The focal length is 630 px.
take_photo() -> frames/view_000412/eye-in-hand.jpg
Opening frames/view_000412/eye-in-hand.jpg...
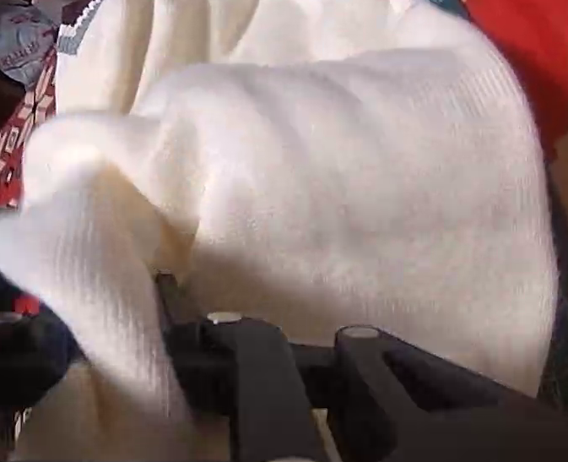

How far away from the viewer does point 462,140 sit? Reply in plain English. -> Close to 15.3 centimetres.
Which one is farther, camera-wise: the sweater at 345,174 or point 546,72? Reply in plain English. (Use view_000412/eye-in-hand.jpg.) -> I think point 546,72.
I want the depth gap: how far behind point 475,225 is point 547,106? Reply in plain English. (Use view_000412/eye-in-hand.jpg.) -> Around 4.6 centimetres, I think.
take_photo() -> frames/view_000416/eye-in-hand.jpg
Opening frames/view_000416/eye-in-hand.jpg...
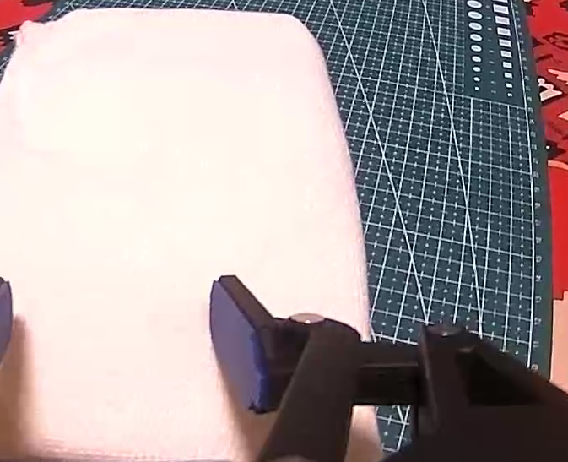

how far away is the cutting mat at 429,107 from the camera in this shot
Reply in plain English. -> The depth is 30.0 centimetres.
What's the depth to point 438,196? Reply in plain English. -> 26.0 centimetres or so.
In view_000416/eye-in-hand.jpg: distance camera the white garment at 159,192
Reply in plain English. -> It's 18.2 centimetres away.
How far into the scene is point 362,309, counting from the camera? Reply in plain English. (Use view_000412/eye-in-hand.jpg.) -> Point 362,309 sits about 14.6 centimetres away.
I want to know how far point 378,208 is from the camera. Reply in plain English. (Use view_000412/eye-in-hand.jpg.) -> It's about 14.9 centimetres away.
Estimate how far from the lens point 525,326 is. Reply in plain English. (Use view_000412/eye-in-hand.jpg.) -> 14.9 centimetres or so.
